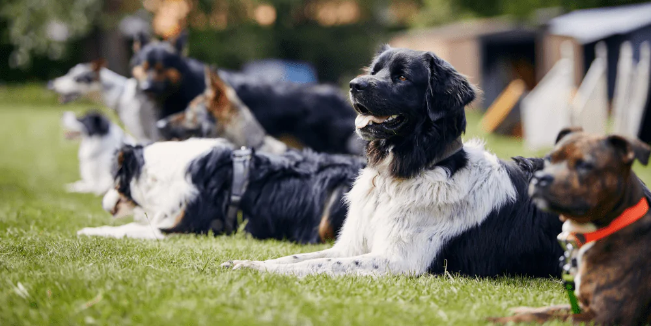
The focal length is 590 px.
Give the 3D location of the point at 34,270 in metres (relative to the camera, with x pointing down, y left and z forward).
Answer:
(0.57, 1.55, 3.11)

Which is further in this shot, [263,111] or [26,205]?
[263,111]

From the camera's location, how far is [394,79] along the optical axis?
3.61m

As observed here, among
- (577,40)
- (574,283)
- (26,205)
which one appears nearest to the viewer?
(574,283)

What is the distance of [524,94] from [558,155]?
1314 cm

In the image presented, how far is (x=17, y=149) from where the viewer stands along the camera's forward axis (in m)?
12.4

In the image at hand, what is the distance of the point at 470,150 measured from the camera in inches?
148

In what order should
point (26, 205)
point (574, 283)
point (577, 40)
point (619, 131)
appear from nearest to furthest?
1. point (574, 283)
2. point (26, 205)
3. point (619, 131)
4. point (577, 40)

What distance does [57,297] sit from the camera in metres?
2.73

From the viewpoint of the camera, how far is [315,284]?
3.12 metres

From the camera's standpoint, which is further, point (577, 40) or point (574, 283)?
point (577, 40)

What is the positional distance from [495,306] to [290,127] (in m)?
5.94

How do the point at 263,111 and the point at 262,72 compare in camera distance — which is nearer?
the point at 263,111

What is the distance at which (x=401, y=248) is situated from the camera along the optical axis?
3.49m

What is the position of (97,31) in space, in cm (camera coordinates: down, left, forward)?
(-554, 963, 2472)

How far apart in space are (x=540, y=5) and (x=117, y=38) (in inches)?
868

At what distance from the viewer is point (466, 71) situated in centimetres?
2291

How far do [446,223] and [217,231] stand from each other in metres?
2.13

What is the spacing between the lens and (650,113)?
10312 millimetres

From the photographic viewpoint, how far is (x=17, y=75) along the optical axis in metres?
25.8

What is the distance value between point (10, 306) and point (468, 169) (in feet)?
8.43

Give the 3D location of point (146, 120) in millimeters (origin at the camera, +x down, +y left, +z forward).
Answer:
(-617, 2587, 8477)

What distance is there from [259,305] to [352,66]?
96.8 feet
